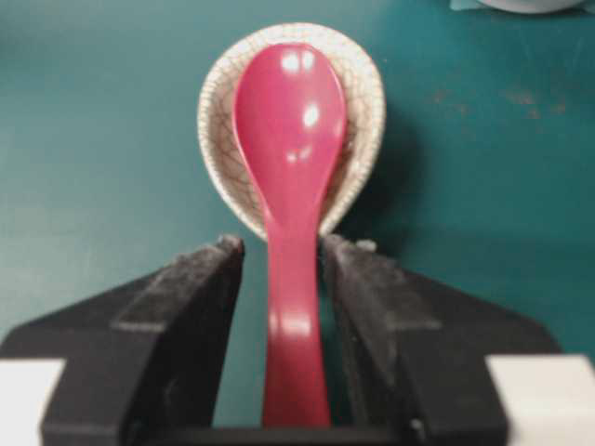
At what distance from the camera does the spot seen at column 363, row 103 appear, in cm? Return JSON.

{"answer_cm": 20.2}

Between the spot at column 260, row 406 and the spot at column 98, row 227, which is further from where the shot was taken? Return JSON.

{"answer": "spot at column 98, row 227"}

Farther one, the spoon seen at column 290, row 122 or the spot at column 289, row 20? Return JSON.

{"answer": "spot at column 289, row 20"}

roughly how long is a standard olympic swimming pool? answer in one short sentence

an olympic swimming pool is 50 meters long.

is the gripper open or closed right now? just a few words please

it's partly open

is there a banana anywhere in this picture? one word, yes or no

no

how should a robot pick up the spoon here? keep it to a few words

grip it by the handle

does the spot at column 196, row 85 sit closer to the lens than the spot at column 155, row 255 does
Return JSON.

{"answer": false}

